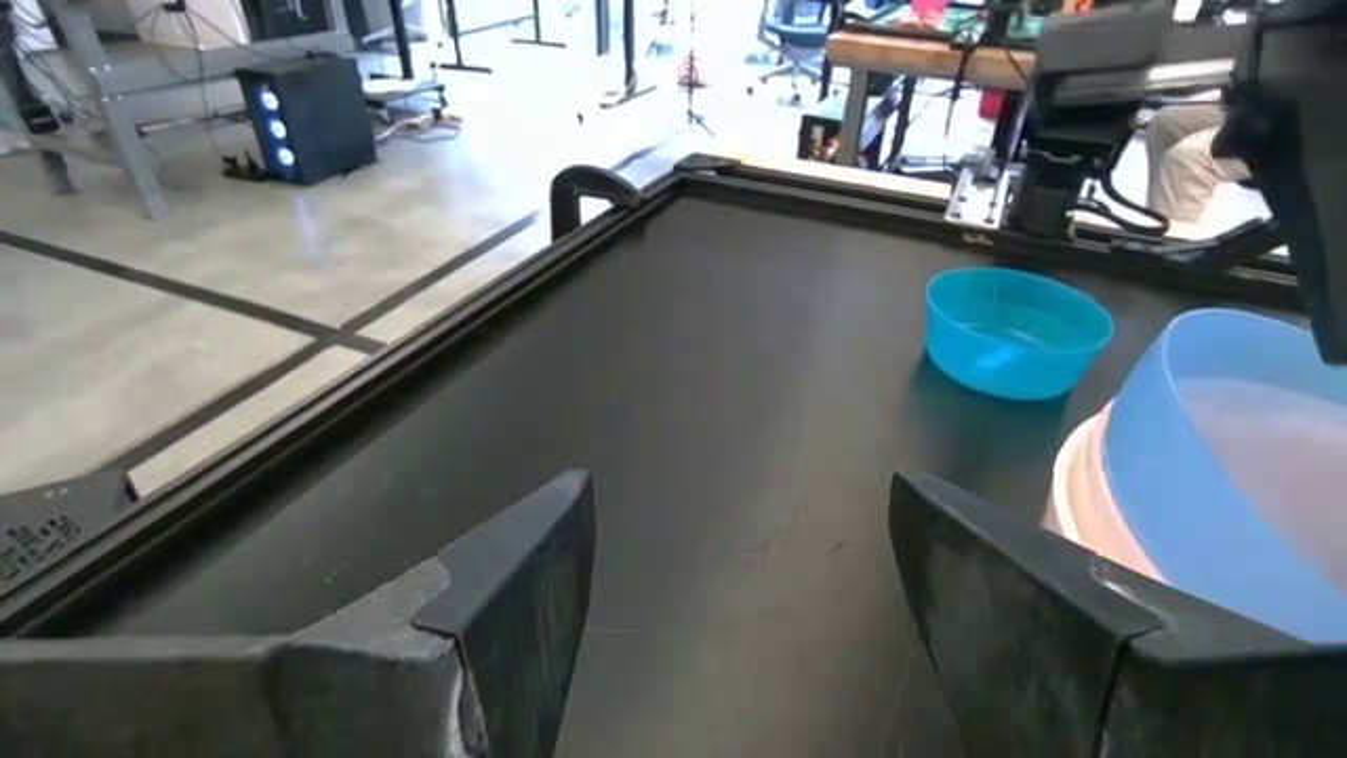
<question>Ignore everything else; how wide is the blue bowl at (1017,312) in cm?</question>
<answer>11.1 cm.</answer>
